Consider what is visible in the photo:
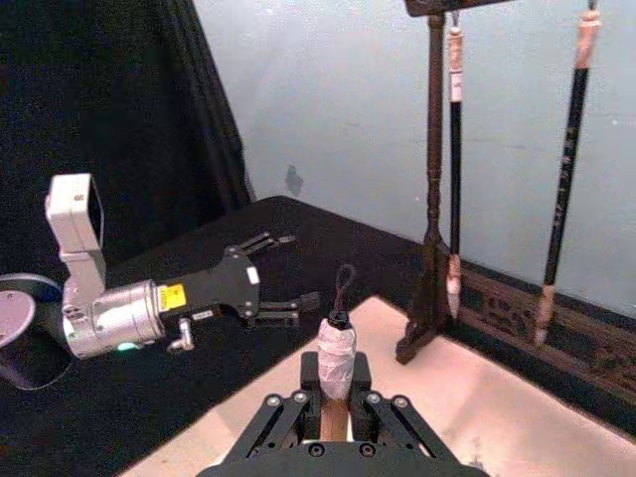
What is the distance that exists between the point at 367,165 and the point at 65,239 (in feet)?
1.587

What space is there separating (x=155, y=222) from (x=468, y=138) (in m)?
0.722

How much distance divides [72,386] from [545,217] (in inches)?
24.57

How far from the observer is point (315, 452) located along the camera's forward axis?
0.320ft

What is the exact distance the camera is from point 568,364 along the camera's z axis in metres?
0.322

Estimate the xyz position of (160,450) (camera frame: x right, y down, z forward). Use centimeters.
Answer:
(-15.5, 21.2, 38.7)

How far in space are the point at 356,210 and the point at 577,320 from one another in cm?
46.7

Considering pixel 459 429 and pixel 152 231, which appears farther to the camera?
pixel 152 231

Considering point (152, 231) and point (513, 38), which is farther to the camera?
point (152, 231)

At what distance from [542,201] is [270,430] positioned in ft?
1.453

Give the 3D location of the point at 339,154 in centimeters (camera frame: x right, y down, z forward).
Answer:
(4.2, -15.0, 69.6)

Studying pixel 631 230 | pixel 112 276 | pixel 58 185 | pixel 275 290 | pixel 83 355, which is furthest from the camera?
pixel 112 276

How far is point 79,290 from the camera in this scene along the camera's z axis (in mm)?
312

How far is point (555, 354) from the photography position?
329 millimetres

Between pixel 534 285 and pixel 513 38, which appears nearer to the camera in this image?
pixel 513 38

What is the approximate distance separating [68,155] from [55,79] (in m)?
0.142

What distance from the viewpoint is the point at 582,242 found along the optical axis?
17.11 inches

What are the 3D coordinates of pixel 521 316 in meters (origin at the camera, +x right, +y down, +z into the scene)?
(0.181, 0.068, 0.342)

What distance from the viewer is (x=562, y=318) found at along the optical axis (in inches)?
12.09

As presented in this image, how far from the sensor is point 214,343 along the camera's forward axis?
0.518 metres

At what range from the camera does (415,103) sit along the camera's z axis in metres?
0.525

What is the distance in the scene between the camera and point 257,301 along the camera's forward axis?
36.3 cm

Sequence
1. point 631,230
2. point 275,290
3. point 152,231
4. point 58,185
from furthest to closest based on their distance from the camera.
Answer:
point 152,231, point 275,290, point 631,230, point 58,185
